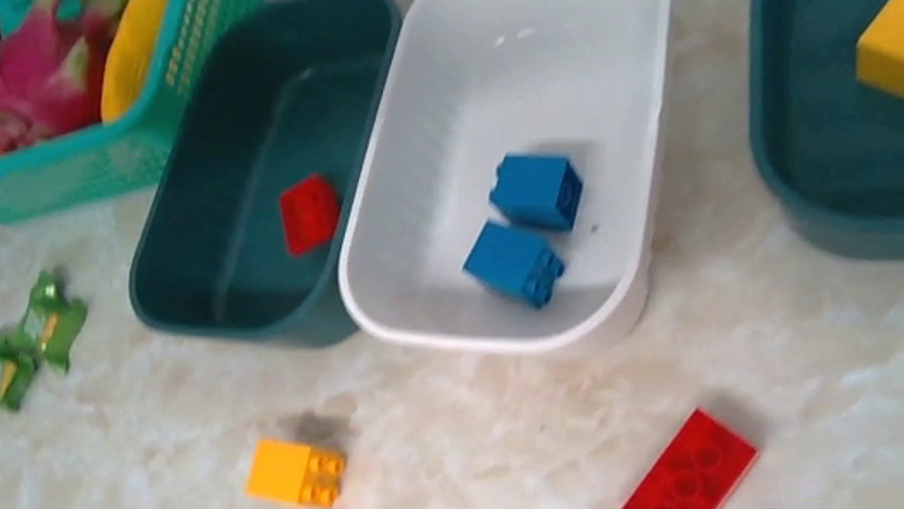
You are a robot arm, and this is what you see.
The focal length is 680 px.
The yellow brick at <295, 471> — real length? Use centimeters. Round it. Approximately 5cm
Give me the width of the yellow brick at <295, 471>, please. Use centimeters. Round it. Approximately 3cm
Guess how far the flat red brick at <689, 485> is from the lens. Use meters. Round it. Approximately 0.30m
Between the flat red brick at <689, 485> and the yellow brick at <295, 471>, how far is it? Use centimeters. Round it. Approximately 21cm
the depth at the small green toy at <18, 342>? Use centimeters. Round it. Approximately 55cm
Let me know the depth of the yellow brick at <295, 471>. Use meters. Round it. Approximately 0.37m
